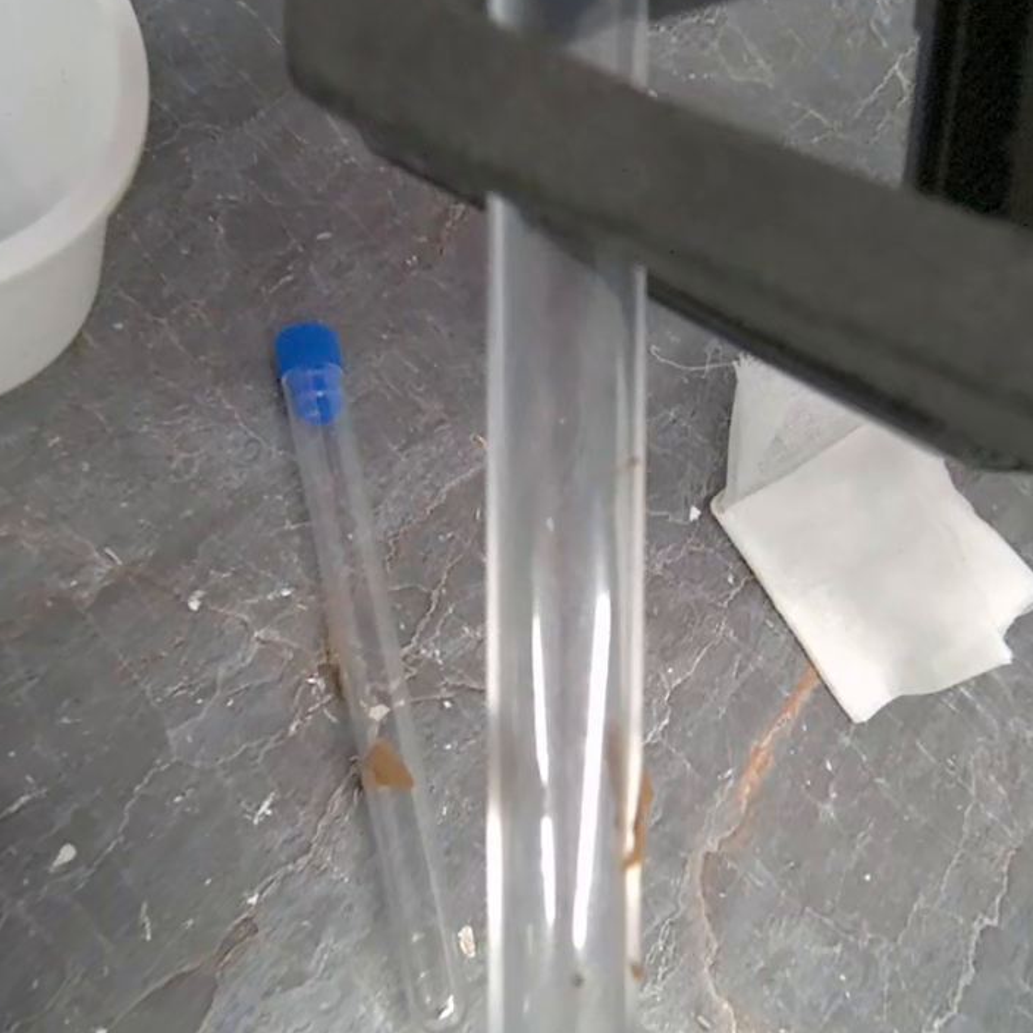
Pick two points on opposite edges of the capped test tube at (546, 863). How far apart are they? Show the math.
Actual span ≈ 1.4 cm
Endpoints: (487, 863), (639, 863)
Span in pixels = 639 − 487 = 152 px
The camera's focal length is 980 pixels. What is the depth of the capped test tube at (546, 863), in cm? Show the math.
Depth = focal length × actual span ÷ span in pixels = 980 × 1.4 ÷ 152 = 9.0 cm
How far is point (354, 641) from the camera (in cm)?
23.7
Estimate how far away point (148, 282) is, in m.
0.24
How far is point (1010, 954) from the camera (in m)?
0.29
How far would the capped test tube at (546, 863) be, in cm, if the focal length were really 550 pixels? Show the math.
Depth = focal length × actual span ÷ span in pixels = 550 × 1.4 ÷ 152 = 5.1 cm
